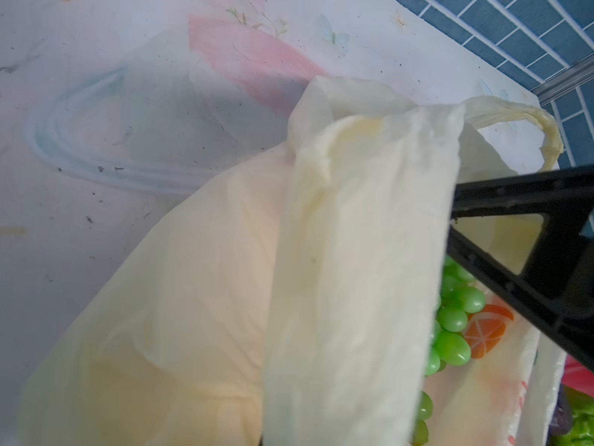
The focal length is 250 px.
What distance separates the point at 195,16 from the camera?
0.203 metres

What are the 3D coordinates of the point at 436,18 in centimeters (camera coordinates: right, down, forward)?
(23.1, -31.5, 44.6)

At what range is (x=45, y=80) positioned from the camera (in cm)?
14.4

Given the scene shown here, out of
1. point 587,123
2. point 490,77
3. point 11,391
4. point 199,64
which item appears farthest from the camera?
point 587,123

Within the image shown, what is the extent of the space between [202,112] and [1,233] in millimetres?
128

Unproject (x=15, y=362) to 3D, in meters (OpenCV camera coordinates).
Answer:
(-0.131, 0.060, 0.108)

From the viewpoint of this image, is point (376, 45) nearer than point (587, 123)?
Yes

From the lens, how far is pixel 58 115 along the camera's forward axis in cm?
14.3

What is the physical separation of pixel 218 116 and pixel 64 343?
0.159 meters

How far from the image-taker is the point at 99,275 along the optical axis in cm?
13.2

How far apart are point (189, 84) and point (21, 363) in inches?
7.07

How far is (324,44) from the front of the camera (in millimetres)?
273

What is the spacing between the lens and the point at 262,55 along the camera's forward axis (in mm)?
227

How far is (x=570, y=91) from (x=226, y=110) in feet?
2.638

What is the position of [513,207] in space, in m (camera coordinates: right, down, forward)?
(0.069, -0.004, 0.083)

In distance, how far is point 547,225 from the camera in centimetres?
8.2

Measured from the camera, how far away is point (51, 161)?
0.444 feet

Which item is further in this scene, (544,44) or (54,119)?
(544,44)

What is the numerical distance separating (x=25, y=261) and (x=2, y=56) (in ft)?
0.348

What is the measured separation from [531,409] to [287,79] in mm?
284

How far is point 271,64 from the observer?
0.753ft

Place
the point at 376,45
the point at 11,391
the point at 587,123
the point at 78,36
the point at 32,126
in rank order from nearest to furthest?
the point at 11,391 → the point at 32,126 → the point at 78,36 → the point at 376,45 → the point at 587,123

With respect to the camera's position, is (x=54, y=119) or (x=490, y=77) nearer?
(x=54, y=119)
